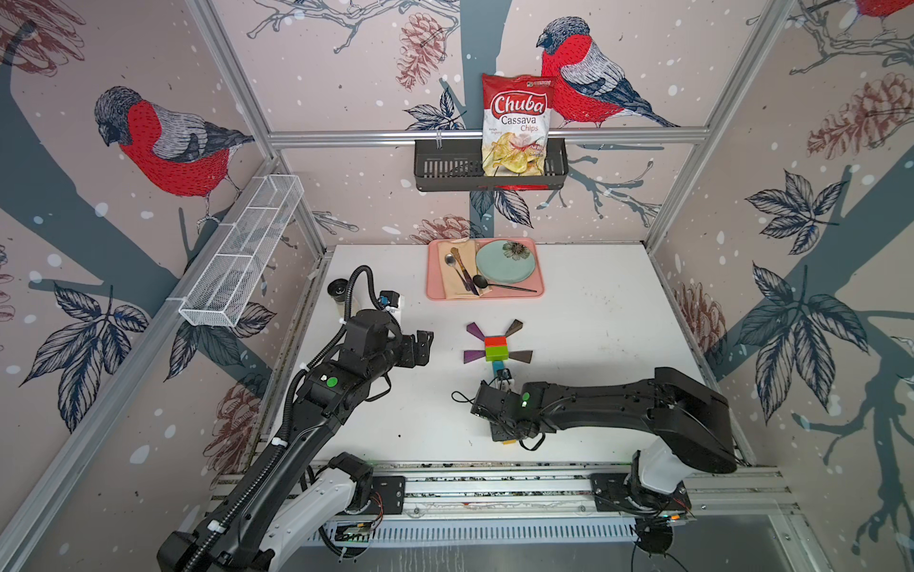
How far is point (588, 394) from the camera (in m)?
0.537
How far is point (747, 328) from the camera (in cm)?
85.4
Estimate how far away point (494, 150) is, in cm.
90.4
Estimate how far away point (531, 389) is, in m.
0.617
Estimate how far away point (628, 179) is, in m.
1.079
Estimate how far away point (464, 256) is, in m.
1.191
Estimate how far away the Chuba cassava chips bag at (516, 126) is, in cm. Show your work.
Endpoints: (482, 126), (549, 126)
Real span: about 16.6 cm
Span in pixels = 549 - 482 = 67 px
Focal length: about 350 px
Distance from the camera = focal length * real span / span in pixels = 350 * 16.6 / 67 = 86.7 cm
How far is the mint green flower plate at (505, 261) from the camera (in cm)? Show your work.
Endpoints: (476, 261), (534, 261)
Real span: about 19.6 cm
Span in pixels = 534 - 476 = 58 px
Distance from the camera = focal length * real span / span in pixels = 350 * 19.6 / 58 = 118.3 cm
